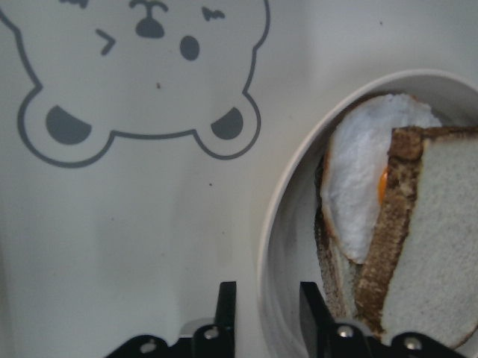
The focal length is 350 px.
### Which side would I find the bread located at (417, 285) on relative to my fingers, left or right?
right

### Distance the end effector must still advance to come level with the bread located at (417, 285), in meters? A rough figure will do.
approx. 0.02 m

